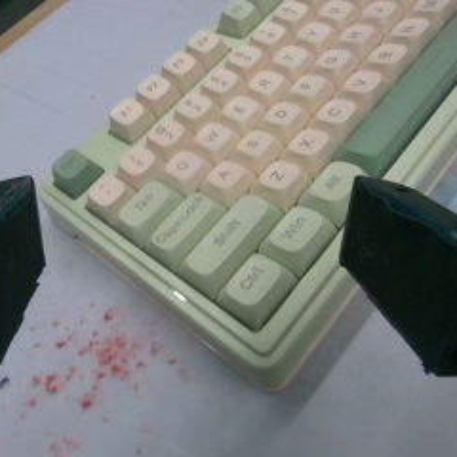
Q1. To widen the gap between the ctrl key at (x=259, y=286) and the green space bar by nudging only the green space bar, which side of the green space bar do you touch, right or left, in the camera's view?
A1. left

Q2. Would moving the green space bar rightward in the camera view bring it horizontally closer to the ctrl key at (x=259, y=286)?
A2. no

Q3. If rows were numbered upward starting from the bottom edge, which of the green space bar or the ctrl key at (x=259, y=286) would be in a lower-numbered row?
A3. the ctrl key

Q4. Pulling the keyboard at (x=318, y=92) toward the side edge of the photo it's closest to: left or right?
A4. right

